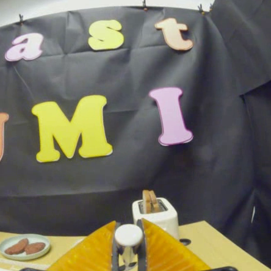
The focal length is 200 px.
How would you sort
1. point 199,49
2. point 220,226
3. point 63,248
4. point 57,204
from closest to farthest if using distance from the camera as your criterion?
1. point 63,248
2. point 57,204
3. point 220,226
4. point 199,49

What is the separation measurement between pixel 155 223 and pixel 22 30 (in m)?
1.320

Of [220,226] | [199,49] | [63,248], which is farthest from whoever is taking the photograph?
[199,49]

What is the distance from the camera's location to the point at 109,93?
88.9 cm

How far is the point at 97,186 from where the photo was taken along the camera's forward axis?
801mm

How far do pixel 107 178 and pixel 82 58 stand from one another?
67.9 cm

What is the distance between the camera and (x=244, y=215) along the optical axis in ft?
2.791

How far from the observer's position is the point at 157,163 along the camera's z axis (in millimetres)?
852

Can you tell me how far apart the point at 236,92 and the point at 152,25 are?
649 mm

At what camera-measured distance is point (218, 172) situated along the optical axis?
0.885 m

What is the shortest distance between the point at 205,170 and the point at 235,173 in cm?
16.5

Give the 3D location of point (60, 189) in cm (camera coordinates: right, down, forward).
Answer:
(-32.3, 26.8, 77.7)

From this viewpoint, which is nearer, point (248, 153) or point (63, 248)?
point (63, 248)

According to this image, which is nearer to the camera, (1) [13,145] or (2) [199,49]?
(1) [13,145]

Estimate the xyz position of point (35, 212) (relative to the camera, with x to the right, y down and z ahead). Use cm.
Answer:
(-44.8, 39.0, 73.7)

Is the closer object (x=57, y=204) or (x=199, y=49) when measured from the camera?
(x=57, y=204)

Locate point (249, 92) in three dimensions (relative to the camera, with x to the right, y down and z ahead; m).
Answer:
(0.566, -0.251, 0.833)

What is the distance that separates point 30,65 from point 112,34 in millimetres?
480

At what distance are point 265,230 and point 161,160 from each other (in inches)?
27.34

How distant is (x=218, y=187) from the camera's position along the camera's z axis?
2.863 ft

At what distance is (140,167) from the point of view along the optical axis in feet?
2.749

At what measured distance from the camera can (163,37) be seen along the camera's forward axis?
3.169 ft

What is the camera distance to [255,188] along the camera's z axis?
2.767 feet
